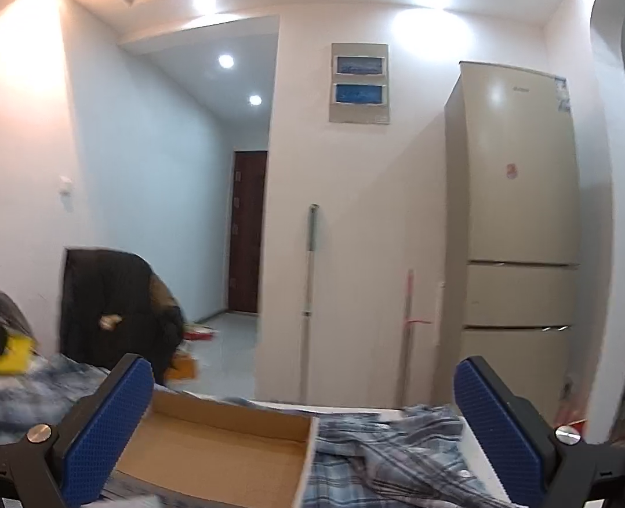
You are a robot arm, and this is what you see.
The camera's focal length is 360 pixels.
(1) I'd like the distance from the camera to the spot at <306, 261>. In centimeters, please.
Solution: 181.9 cm
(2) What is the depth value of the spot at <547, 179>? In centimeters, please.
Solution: 117.4 cm
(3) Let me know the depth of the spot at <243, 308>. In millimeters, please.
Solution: 4607 mm
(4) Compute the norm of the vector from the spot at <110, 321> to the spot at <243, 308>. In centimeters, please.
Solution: 323.8 cm
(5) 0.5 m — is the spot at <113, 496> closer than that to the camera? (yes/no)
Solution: Yes
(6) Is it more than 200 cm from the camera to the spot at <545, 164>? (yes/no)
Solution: No
